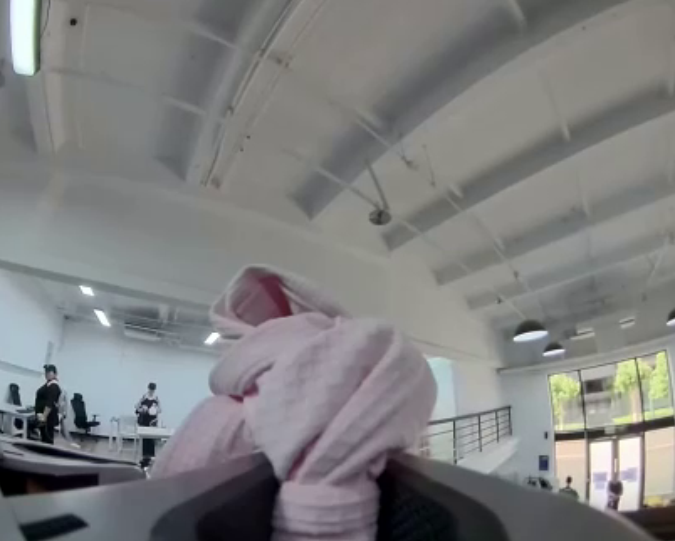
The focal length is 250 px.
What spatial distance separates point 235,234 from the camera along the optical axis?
246.7 centimetres

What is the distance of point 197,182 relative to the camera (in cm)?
227.8

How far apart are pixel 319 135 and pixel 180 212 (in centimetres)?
146.1

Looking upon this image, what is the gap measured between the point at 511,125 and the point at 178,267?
3.402m

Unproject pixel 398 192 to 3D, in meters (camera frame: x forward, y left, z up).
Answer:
(3.033, -0.727, 0.950)

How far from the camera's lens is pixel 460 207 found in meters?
3.058

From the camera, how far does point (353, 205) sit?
311.1 cm

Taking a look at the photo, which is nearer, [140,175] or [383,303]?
[140,175]

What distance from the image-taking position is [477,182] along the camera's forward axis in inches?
114.01

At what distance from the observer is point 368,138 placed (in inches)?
92.44

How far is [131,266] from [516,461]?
8.528 meters

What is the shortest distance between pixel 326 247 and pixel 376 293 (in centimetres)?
94.2

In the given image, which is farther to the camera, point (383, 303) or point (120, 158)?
point (383, 303)

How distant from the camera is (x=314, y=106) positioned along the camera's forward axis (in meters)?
2.040

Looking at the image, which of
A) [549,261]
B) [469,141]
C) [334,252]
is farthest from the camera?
[549,261]

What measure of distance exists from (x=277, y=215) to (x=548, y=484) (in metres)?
8.148

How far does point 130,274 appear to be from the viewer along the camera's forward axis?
5.596 ft

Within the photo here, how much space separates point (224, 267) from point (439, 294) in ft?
12.497

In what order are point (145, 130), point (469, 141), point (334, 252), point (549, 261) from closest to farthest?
1. point (145, 130)
2. point (469, 141)
3. point (334, 252)
4. point (549, 261)

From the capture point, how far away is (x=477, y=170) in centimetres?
275.4

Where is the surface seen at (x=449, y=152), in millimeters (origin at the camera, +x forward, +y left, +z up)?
(2546, -1162, 1287)

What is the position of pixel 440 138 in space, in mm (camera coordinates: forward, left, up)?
(2411, -1019, 1355)

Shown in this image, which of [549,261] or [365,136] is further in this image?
[549,261]
